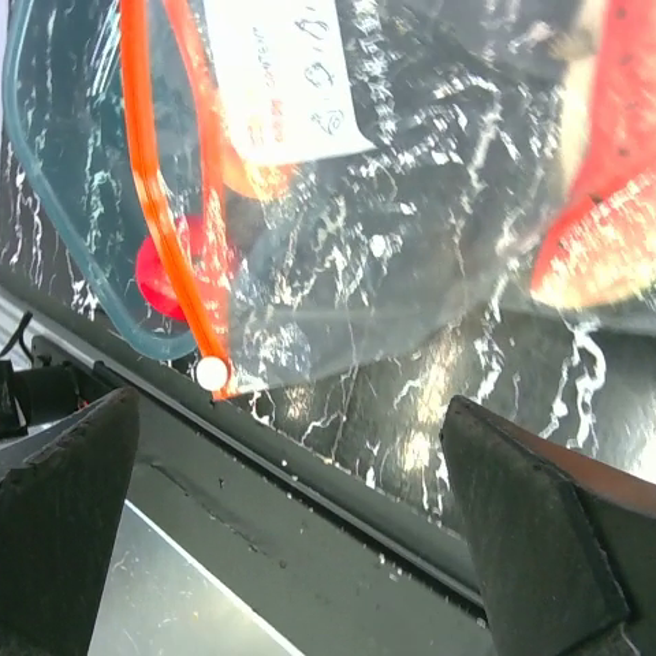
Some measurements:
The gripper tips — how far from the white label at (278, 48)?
About 148 millimeters
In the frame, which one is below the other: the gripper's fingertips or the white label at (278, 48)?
The gripper's fingertips
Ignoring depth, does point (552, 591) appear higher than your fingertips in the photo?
No
